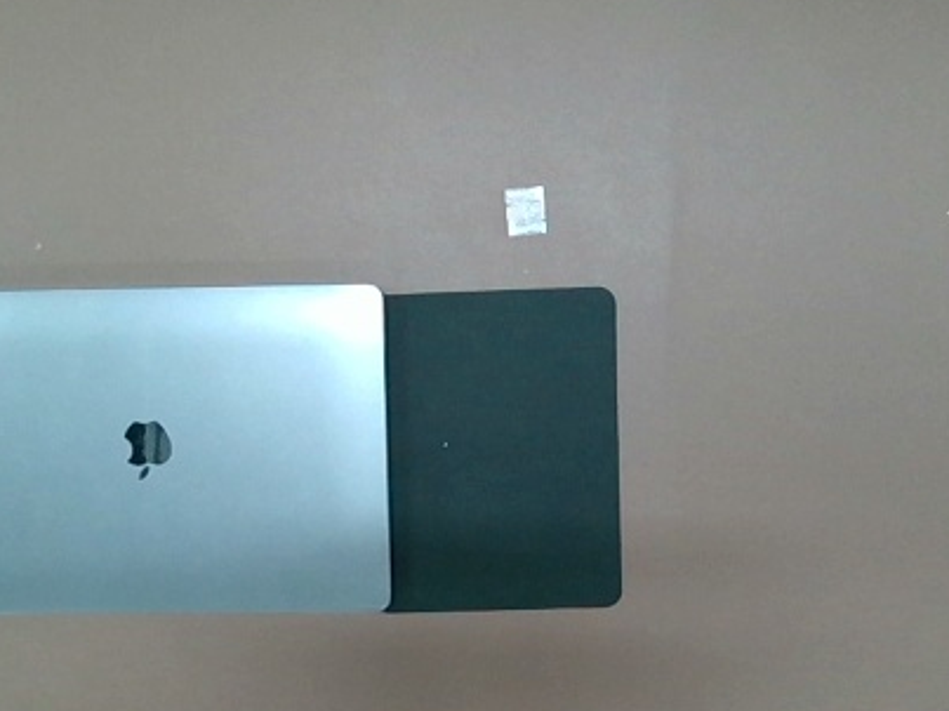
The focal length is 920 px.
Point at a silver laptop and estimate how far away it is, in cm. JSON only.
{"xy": [149, 450], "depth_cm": 58.3}
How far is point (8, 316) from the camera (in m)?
0.579
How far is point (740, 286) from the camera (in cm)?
57.6
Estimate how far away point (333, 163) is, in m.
0.577
